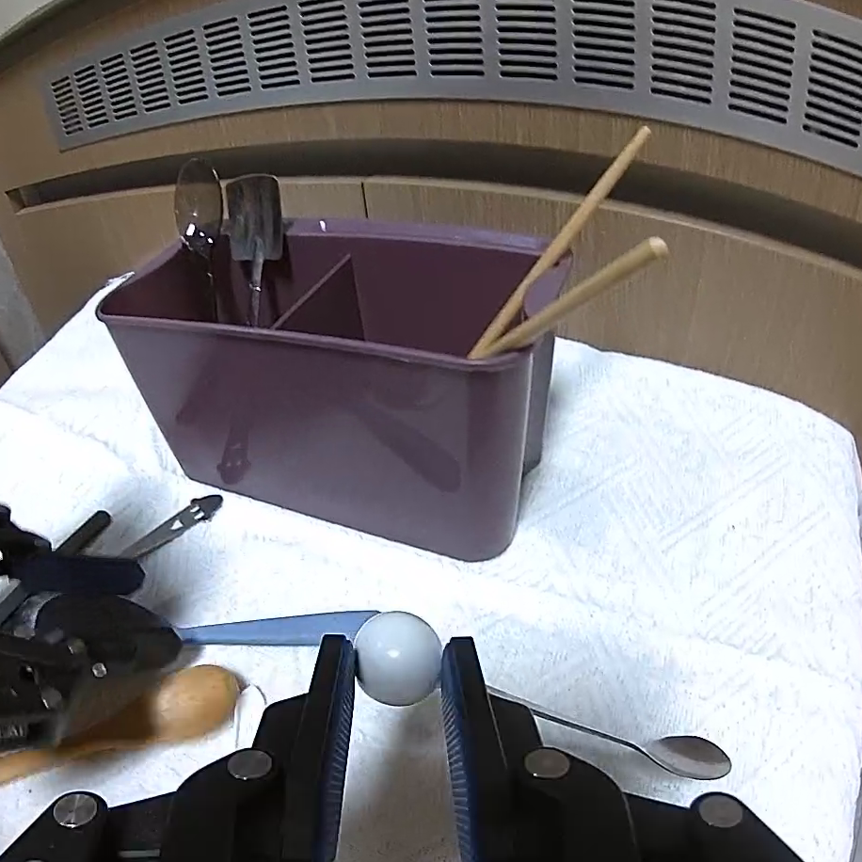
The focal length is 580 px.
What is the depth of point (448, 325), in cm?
23.4
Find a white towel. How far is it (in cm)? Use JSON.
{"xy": [684, 521], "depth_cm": 23.3}
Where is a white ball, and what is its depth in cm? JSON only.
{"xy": [396, 656], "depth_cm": 11.4}
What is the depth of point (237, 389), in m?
0.21
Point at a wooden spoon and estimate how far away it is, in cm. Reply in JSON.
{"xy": [129, 725], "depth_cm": 18.9}
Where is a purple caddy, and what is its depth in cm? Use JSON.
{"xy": [345, 419], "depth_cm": 19.6}
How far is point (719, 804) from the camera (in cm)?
6.4
